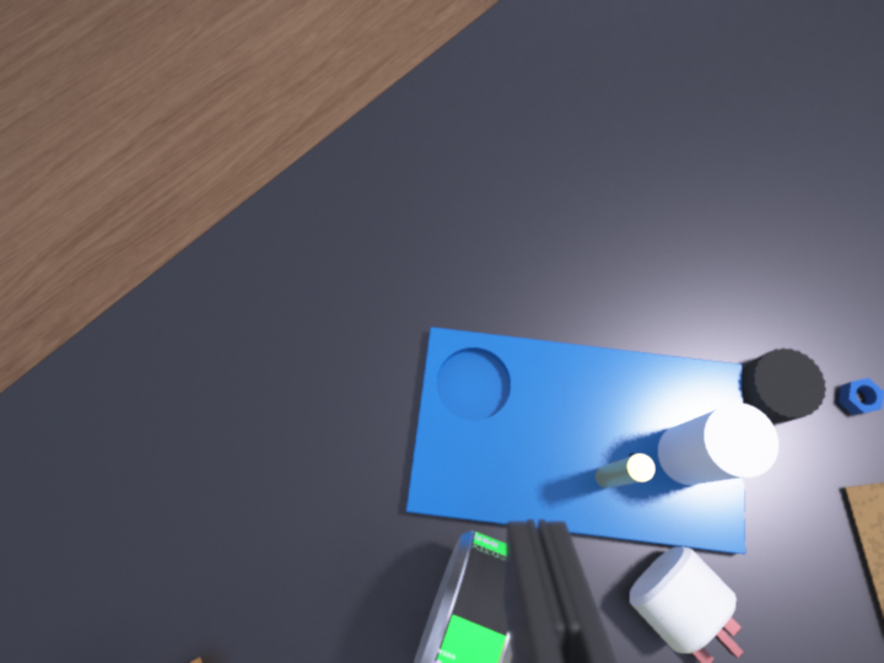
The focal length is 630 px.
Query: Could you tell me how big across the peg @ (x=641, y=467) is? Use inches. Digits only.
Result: 0.5
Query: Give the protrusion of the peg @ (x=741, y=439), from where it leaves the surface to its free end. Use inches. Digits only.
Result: 2.5
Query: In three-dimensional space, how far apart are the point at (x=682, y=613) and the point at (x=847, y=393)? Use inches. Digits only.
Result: 6.8
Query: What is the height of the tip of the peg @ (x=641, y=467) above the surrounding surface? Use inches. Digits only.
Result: 2.4
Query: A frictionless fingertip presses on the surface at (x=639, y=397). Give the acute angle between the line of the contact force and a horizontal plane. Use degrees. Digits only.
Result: 90
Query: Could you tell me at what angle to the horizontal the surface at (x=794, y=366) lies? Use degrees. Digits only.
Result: 0
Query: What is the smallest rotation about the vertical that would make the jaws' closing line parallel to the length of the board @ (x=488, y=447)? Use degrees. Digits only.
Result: 7
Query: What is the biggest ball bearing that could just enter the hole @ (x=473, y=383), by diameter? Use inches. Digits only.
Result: 1.7
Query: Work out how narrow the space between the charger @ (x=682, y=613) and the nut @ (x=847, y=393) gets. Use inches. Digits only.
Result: 5.4
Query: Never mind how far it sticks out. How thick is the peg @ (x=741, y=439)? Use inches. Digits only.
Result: 1.4
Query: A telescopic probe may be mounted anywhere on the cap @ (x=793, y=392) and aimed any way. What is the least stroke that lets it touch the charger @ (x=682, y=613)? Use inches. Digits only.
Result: 3.7
